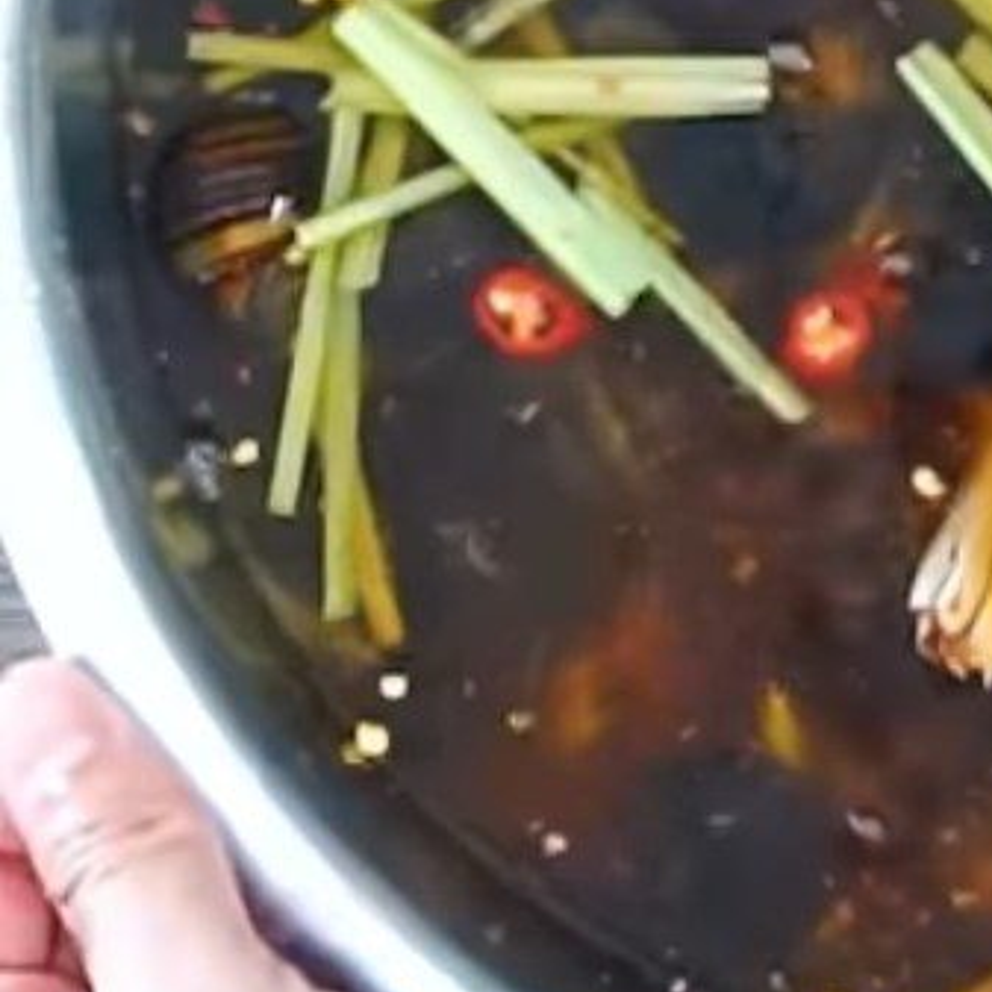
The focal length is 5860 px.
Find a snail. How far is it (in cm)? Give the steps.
Location: (231, 195)
Endpoints: (192, 284), (269, 107)
Span in the image = sqrt((269 - 192)**2 + (284 - 107)**2) = 193 px
True span ~ 2.6 cm
Distance = focal length * true span / span in the image = 5860 * 2.6 / 193 = 78.9 cm
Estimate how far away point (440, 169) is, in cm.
78.1
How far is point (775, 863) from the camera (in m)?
0.794
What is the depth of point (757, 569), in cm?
79.1
